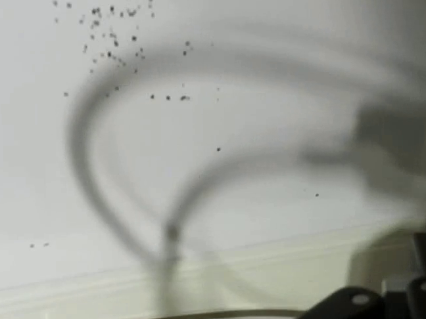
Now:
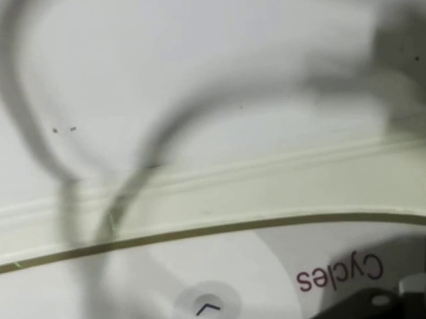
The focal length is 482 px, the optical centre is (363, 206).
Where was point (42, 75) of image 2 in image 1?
[31, 207]
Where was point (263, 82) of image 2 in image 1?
[199, 210]
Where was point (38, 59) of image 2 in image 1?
[31, 197]
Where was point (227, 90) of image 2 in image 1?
[171, 216]
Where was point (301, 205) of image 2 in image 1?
[223, 302]
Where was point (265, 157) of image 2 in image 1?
[198, 263]
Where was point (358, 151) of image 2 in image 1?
[272, 259]
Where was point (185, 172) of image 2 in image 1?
[132, 275]
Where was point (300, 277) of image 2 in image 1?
out of view
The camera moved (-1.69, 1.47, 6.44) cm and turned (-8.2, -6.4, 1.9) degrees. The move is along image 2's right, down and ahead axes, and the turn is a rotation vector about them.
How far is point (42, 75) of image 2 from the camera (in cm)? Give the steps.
Same point in image 1: (31, 207)
Lens distortion: small
Without the rotation = (31, 207) rotated by (8.2, 6.4, -1.9) degrees = (102, 149)
Shift in y = 149 - 75 = 74 px
Pixels from centre = 149 - 206 = -57 px
Depth = (focal length * move down - pixels from centre * move ahead) / shift = (482 * 1.47 - (-57) * 6.44) / 74 = (708.54 - (-367.08)) / 74 = 1075.62 / 74 = 14.5 cm
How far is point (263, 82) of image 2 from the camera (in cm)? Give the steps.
Same point in image 1: (199, 210)
Lens distortion: small
Without the rotation = (199, 210) rotated by (8.2, 6.4, -1.9) degrees = (255, 146)
Shift in y = 146 - 82 = 64 px
Pixels from centre = 146 - 206 = -60 px
Depth = (focal length * move down - pixels from centre * move ahead) / shift = (482 * 1.47 - (-60) * 6.44) / 64 = (708.54 - (-386.4)) / 64 = 1094.94 / 64 = 17.1 cm
